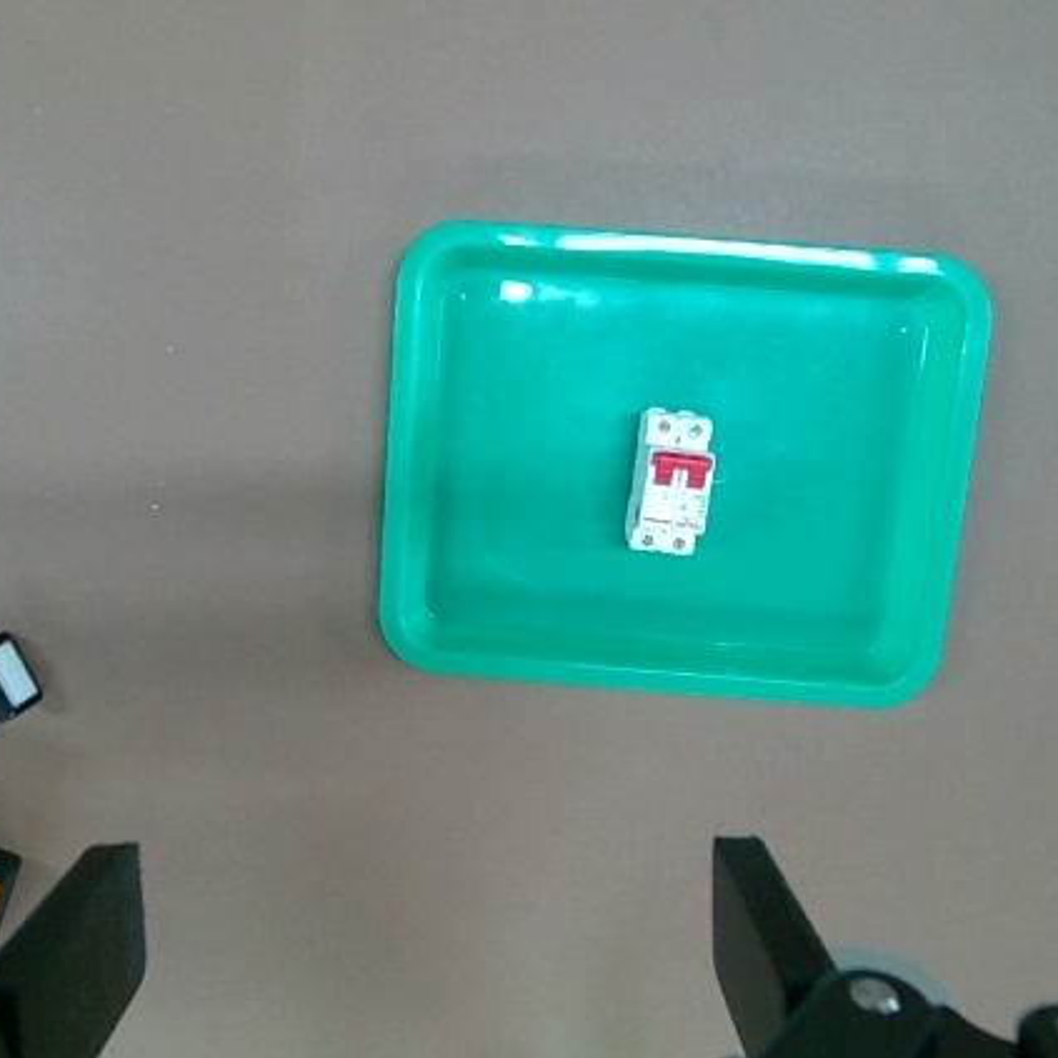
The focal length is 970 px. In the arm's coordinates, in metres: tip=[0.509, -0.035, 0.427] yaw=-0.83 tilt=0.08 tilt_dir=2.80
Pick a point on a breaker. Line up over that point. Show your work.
Breaker: pixel (669, 478)
Going straight down, the gripper lands at: (515, 494)
Offset right in the image ≈ 0.084 m
Offset up in the image ≈ 0.016 m
Image right, in the arm's axes = (cos(yaw), sin(yaw)) = (cos(-0.83), sin(-0.83)) = (0.675, -0.738)
Image up, in the arm's axes = (-sin(yaw), cos(yaw)) = (0.738, 0.675)
Move = offset right × image right + offset up × image up = 0.084 × (0.675, -0.738) + 0.016 × (0.738, 0.675) = (0.069, -0.051) m
Target = tip + move = (0.509, -0.035) + (0.069, -0.051) = (0.578, -0.086) m
Length of the move = √(0.069² + (-0.051)²) = 0.086 m
Lined up to begin with (within 0.02 m)? 0.086 ≥ 0.02, so no
